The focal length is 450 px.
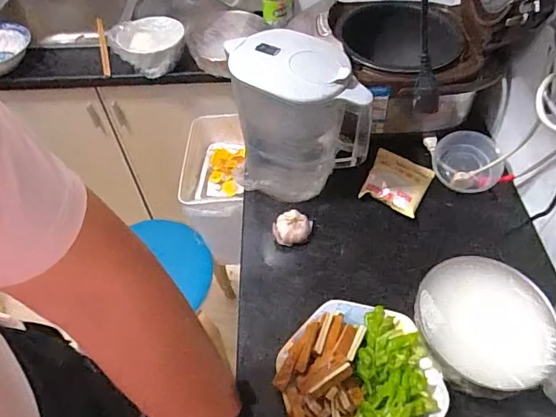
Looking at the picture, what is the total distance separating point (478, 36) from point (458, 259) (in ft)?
1.309

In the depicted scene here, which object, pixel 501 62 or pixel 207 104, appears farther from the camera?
pixel 207 104

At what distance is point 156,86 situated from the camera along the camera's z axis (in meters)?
1.040

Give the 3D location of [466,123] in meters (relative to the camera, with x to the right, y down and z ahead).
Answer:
(0.349, -0.159, 0.811)

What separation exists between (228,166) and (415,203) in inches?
17.80

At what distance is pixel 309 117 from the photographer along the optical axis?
61.2 centimetres

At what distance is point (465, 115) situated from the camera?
0.802 m

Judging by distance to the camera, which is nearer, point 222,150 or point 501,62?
point 501,62

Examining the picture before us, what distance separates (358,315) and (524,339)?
209mm

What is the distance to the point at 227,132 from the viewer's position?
1.080 m

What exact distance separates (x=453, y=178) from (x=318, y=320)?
360 mm

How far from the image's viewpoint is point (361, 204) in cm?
77.3

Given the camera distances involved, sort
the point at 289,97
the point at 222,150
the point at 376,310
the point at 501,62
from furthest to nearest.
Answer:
the point at 222,150 → the point at 501,62 → the point at 376,310 → the point at 289,97

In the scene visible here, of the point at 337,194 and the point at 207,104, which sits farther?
the point at 207,104

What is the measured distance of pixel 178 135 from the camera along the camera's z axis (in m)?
1.240

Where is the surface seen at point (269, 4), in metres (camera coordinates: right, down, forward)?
(-0.018, -0.460, 0.971)

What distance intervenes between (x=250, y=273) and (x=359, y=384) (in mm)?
234

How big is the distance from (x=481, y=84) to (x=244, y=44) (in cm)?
41.6

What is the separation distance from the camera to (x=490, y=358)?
0.552 metres

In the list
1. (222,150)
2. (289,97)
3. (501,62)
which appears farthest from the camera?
(222,150)

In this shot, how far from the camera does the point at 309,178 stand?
2.513 ft

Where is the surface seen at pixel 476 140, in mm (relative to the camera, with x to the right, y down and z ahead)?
(354, -122, 780)

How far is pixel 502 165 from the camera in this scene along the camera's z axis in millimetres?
758
